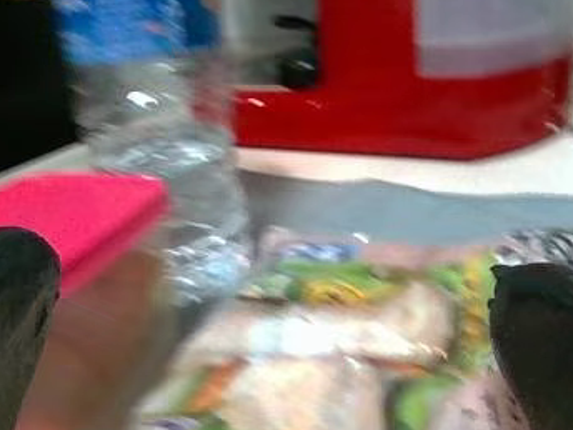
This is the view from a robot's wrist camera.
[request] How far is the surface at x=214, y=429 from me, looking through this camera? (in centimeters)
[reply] approximately 15.6 cm
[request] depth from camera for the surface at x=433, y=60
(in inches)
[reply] approximately 15.9 in
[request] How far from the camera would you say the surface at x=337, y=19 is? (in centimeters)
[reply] approximately 42.2 cm
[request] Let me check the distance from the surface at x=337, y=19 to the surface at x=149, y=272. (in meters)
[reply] approximately 0.271 m
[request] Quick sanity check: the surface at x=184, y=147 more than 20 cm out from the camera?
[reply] yes
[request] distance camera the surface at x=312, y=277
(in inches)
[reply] approximately 8.8 in
